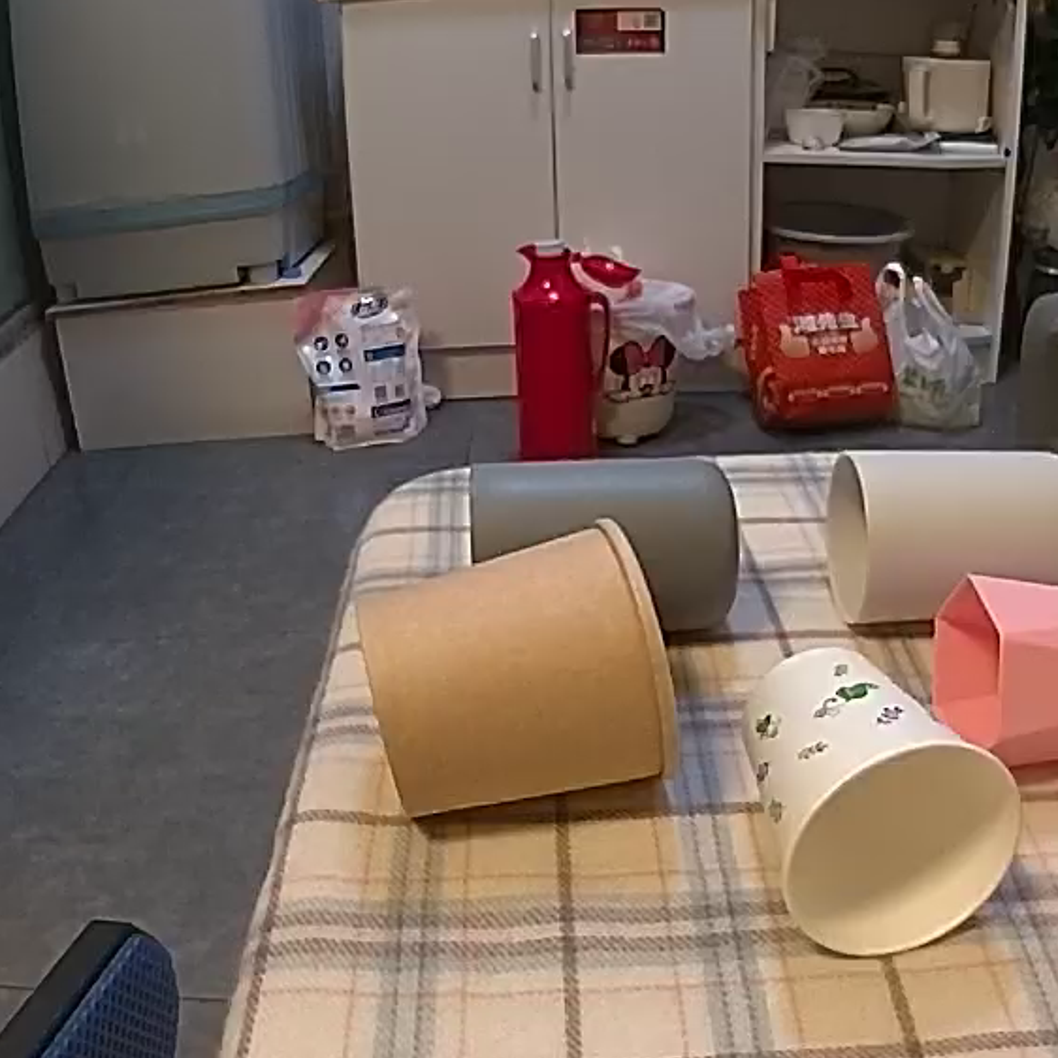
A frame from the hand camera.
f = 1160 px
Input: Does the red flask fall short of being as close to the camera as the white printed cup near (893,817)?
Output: yes
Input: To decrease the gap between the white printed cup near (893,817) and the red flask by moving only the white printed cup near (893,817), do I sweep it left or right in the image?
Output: left
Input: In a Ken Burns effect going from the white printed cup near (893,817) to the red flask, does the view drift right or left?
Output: left
